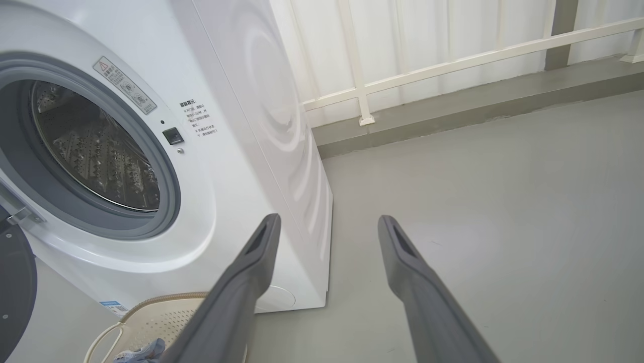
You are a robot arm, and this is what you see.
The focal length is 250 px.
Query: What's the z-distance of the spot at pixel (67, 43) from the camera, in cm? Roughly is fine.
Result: approximately 28 cm
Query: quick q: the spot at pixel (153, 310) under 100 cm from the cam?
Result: yes
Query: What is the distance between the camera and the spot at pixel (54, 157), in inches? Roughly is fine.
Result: approximately 18 in
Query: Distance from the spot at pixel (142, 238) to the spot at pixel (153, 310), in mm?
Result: approximately 204 mm
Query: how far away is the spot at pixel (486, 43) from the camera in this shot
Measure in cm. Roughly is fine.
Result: approximately 94 cm
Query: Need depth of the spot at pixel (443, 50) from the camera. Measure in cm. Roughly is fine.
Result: approximately 97 cm
